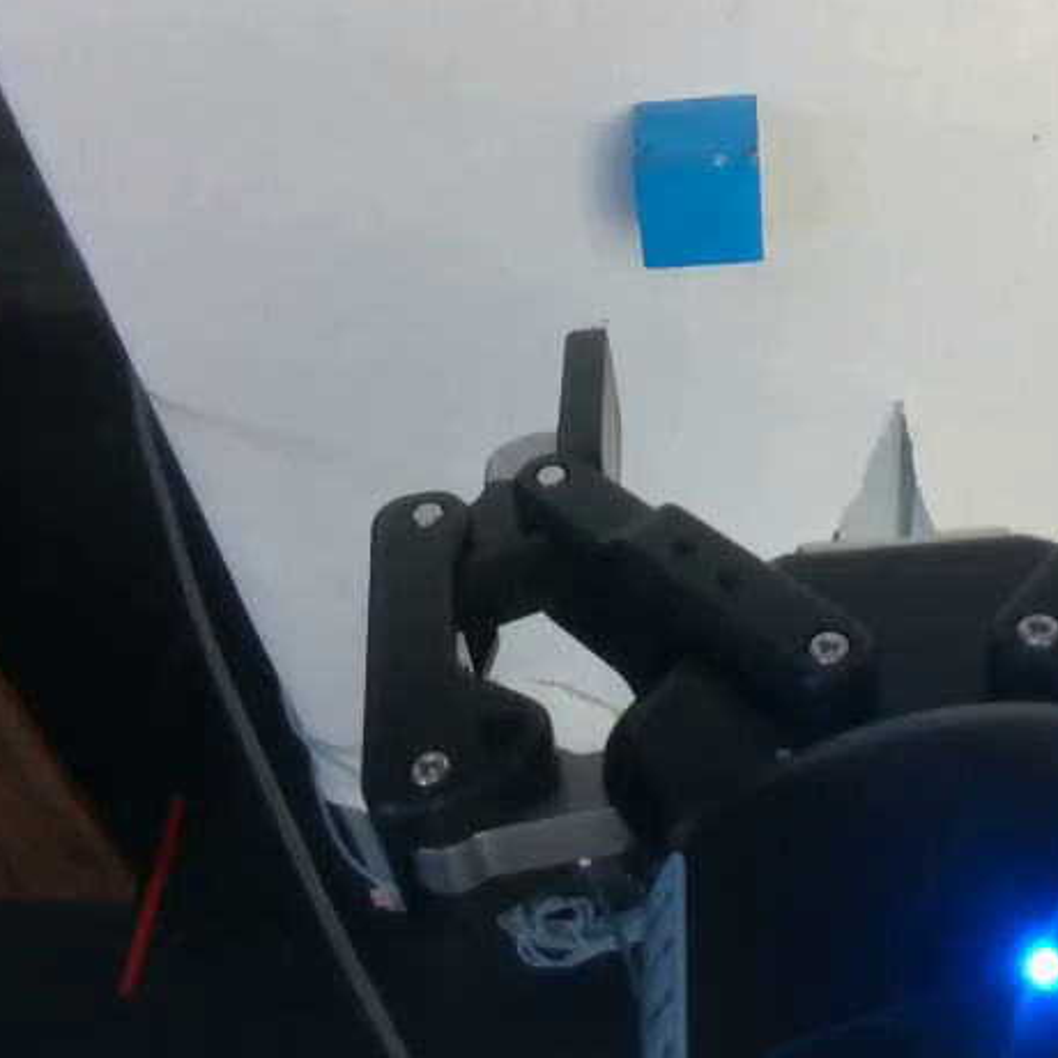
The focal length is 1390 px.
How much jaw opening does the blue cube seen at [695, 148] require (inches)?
approximately 1.9 in

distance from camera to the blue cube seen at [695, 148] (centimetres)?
approximately 55.2 cm

